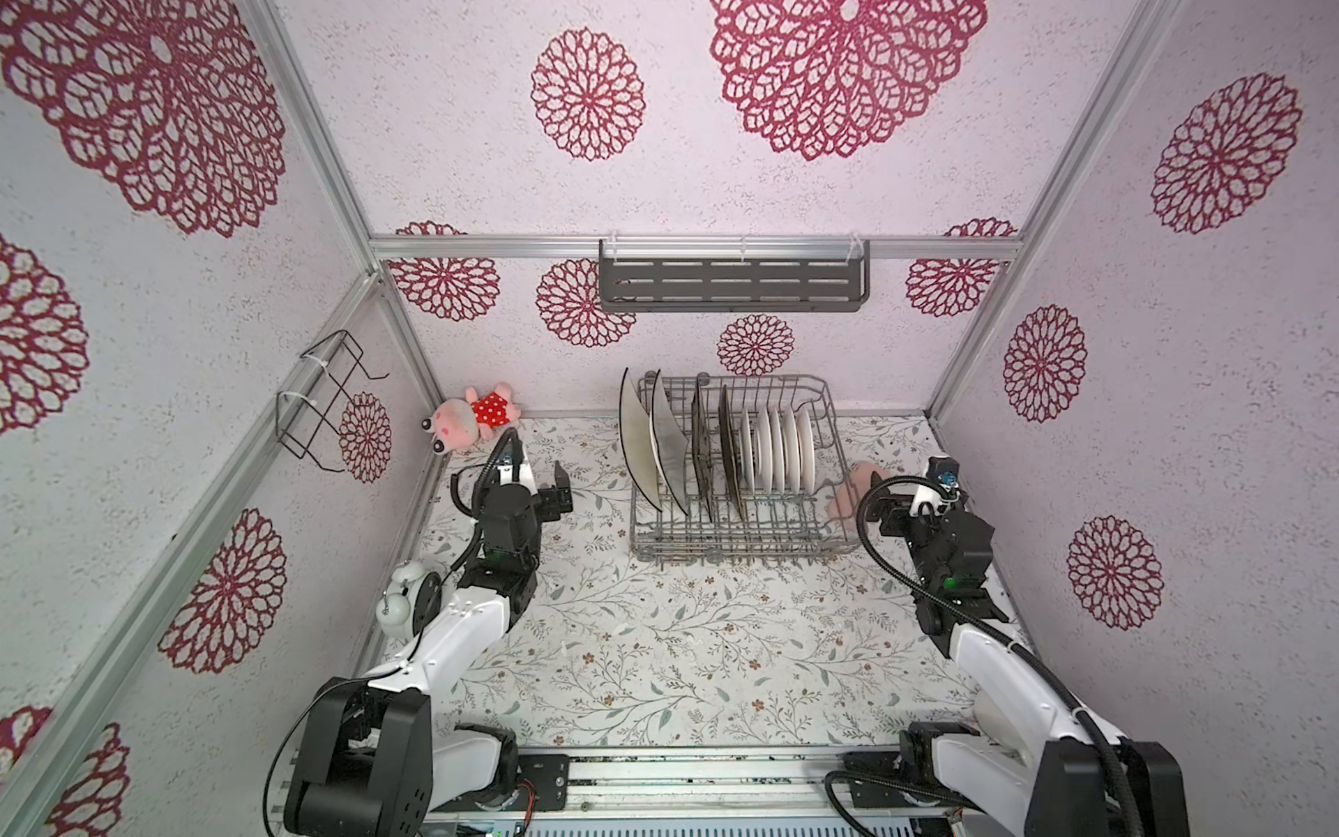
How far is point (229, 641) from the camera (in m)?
0.668
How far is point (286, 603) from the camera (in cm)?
76.9
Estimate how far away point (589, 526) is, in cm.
104.2
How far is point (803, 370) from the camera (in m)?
1.198
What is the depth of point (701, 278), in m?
0.952
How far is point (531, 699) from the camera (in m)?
0.830
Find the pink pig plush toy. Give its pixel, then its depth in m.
(456, 425), 1.121 m
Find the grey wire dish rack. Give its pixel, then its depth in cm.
(715, 479), 109.7 cm
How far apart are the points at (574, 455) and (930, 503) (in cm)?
72.6
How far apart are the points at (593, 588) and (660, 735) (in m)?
0.275
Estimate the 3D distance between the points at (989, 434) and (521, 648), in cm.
103.1
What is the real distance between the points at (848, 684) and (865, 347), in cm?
70.6
